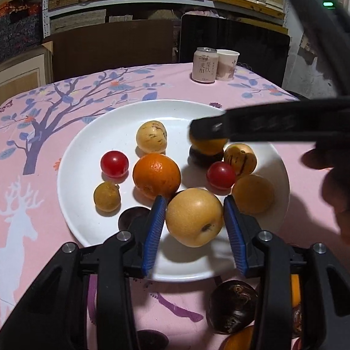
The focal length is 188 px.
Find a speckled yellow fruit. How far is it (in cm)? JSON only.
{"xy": [151, 136], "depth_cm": 20.9}
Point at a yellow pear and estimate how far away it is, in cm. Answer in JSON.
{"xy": [194, 216], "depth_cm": 11.1}
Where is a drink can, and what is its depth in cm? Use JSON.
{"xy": [204, 64], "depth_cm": 43.3}
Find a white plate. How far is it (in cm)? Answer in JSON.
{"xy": [84, 149], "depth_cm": 20.1}
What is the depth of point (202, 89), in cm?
43.4
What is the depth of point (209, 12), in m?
1.08
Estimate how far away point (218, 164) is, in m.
0.20
